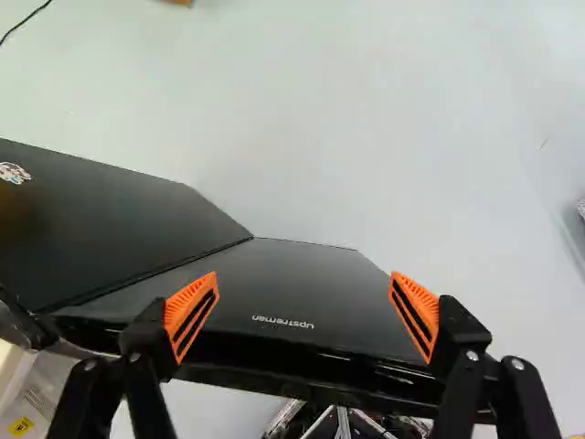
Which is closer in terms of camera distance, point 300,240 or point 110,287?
point 110,287

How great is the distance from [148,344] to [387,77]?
1.172m

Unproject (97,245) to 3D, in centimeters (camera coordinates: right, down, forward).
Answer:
(-30.1, 2.3, 31.5)

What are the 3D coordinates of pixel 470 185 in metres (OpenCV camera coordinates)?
(0.717, -0.192, 0.928)

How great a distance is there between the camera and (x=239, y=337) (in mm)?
203

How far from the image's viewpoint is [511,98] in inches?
35.43

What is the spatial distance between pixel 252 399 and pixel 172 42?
1.700 meters

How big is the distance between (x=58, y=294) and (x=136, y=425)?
23.5cm

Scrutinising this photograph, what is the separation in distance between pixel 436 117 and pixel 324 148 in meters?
0.492

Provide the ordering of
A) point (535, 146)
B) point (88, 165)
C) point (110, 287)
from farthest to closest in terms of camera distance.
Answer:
point (535, 146)
point (88, 165)
point (110, 287)

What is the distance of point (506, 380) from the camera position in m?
0.097

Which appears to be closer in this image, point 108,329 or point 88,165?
point 108,329

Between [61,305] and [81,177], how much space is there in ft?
1.195

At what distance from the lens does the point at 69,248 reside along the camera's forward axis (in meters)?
0.277

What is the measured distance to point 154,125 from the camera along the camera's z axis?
1.007 metres

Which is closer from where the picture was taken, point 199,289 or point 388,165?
point 199,289

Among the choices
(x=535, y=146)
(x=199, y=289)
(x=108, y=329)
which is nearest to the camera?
(x=199, y=289)

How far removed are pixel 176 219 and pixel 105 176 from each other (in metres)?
0.185

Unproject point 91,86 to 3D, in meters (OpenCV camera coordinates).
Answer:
(-1.020, -0.696, 1.016)

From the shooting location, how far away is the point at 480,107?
909 millimetres

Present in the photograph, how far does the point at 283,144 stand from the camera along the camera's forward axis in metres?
0.969

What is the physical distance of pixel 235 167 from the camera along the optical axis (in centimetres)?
99.2

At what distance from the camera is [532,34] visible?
875mm
